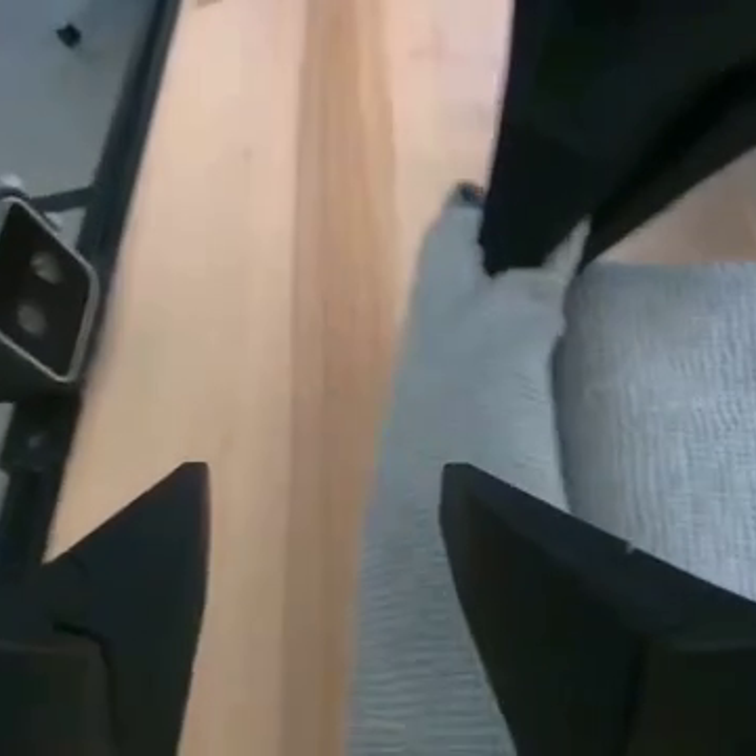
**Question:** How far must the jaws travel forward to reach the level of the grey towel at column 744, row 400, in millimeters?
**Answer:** 53 mm

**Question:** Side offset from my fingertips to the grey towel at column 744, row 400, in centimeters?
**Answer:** right 9.9 cm

